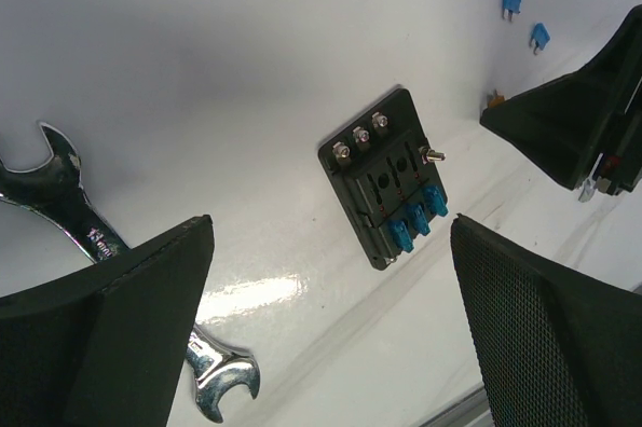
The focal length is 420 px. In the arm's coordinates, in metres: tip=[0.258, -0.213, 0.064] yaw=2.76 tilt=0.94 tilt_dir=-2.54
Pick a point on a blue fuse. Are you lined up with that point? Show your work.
Blue fuse: pixel (511, 0)
Where the gripper would land, going straight down: (241, 195)
Offset right in the image: about 0.210 m
Offset up in the image: about 0.116 m
Image right, in the arm's axes = (cos(yaw), sin(yaw)) = (cos(2.76), sin(2.76)) = (-0.928, 0.372)
Image up, in the arm's axes = (-sin(yaw), cos(yaw)) = (-0.372, -0.928)
Move = offset right * image right + offset up * image up = 0.210 * (-0.928, 0.372) + 0.116 * (-0.372, -0.928) = (-0.238, -0.030) m
Goal = tip + move = (0.258, -0.213) + (-0.238, -0.030) = (0.020, -0.243) m
Distance to move = sqrt((-0.238)^2 + (-0.030)^2) = 0.240 m
Lined up (within 0.02 m)? 0.240 >= 0.02, so no
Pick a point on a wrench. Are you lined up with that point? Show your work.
Wrench: pixel (49, 190)
Where the gripper would land, going straight down: (241, 195)
Offset right in the image: about -0.074 m
Offset up in the image: about 0.011 m
Image right, in the arm's axes = (cos(yaw), sin(yaw)) = (cos(2.76), sin(2.76)) = (-0.928, 0.372)
Image up, in the arm's axes = (-sin(yaw), cos(yaw)) = (-0.372, -0.928)
Move = offset right * image right + offset up * image up = -0.074 * (-0.928, 0.372) + 0.011 * (-0.372, -0.928) = (0.065, -0.038) m
Goal = tip + move = (0.258, -0.213) + (0.065, -0.038) = (0.323, -0.251) m
Distance to move = sqrt(0.065^2 + (-0.038)^2) = 0.075 m
Lined up (within 0.02 m)? 0.075 >= 0.02, so no
